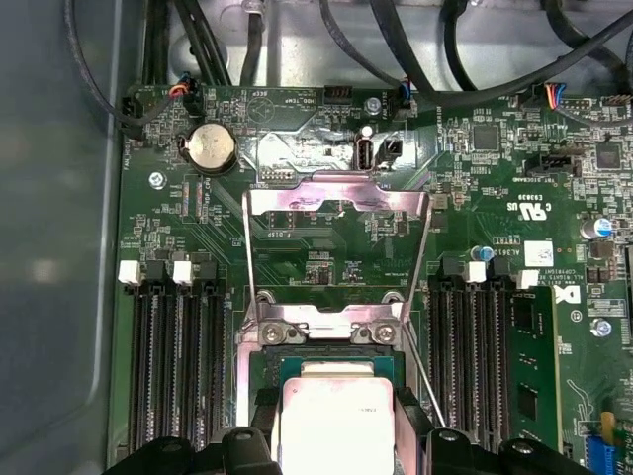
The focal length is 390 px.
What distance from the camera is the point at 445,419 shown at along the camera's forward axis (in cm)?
16.3

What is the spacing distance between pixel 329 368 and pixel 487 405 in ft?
0.230

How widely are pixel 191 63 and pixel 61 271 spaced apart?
11.6 cm

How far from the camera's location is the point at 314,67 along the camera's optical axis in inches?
7.58

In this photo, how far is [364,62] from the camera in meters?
0.138

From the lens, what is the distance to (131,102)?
0.541 ft

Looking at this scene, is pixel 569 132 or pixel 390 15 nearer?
pixel 390 15

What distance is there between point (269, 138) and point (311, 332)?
86 mm

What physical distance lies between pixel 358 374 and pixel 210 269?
0.069 meters

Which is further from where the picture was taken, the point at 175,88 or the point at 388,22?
the point at 175,88

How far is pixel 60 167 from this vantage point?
13.2 centimetres

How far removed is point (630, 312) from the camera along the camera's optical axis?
17.3 centimetres

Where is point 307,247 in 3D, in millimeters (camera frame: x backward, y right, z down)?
(-170, -3, 3)

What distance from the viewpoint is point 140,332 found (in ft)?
0.530

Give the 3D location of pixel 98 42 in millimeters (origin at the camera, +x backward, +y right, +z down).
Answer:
(-155, -86, -80)

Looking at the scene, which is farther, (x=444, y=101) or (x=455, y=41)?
(x=455, y=41)

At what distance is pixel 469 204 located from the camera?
0.175 m

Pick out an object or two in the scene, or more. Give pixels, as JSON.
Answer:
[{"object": "cpu cover", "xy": [336, 186]}]
